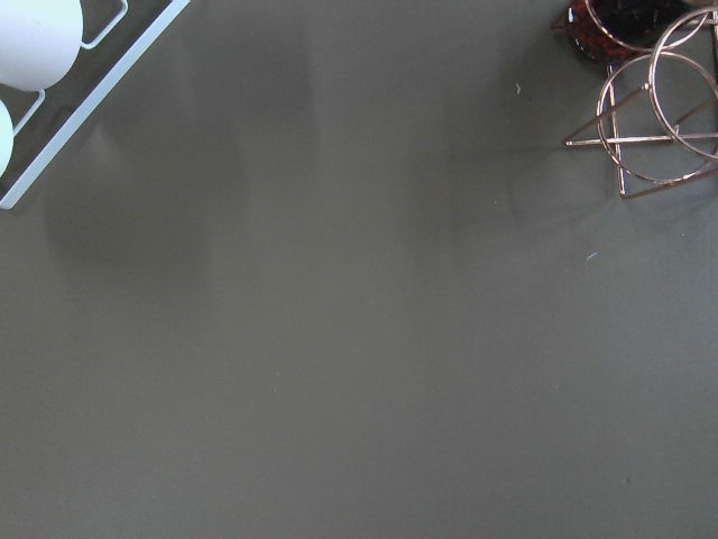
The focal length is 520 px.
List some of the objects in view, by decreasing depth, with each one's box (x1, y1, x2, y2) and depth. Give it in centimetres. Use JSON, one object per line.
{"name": "white metal rack", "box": [0, 0, 190, 210], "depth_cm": 38.0}
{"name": "white cup", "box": [0, 101, 13, 175], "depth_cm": 29.9}
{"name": "white cup", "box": [0, 0, 83, 91], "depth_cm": 28.3}

